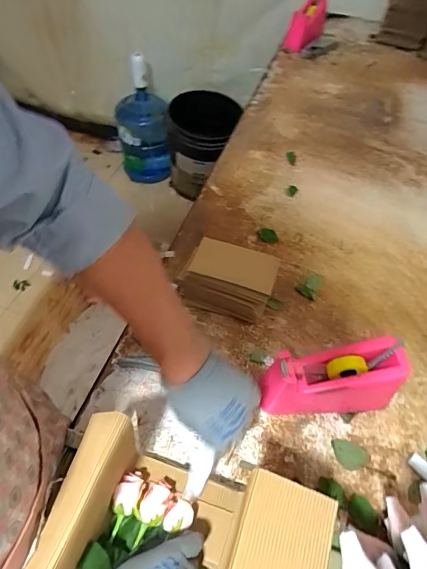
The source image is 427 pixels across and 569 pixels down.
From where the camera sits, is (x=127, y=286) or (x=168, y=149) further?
(x=168, y=149)

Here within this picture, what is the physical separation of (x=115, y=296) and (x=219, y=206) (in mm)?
455

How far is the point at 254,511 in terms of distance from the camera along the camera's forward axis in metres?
0.387

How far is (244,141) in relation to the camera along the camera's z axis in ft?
3.121

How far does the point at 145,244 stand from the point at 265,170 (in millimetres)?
568

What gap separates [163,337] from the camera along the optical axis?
43.7 centimetres

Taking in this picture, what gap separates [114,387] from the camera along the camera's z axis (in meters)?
0.610

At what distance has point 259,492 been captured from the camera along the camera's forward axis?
392 mm

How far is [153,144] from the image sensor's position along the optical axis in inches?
69.92

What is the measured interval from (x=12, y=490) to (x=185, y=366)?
19.1 centimetres

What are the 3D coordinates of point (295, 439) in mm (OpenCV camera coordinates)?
(120, 228, 583)

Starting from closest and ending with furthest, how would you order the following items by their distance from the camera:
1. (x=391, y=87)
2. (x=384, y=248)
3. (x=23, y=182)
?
(x=23, y=182), (x=384, y=248), (x=391, y=87)

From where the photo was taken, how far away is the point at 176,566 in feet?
1.318

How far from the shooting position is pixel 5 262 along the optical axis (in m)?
1.622

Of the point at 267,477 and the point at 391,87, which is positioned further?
the point at 391,87

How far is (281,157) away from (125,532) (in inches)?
31.39

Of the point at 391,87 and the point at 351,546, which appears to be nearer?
the point at 351,546

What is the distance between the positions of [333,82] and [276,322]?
77.1 cm

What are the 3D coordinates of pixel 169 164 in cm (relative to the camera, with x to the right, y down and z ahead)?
(-19.6, -53.6, 180.4)

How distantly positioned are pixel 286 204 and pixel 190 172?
94.2 centimetres

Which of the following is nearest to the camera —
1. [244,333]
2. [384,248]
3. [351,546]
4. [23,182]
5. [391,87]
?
[23,182]

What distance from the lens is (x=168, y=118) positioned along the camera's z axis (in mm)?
1614

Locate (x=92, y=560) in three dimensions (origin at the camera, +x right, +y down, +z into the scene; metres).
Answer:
(-0.126, 0.285, 0.414)
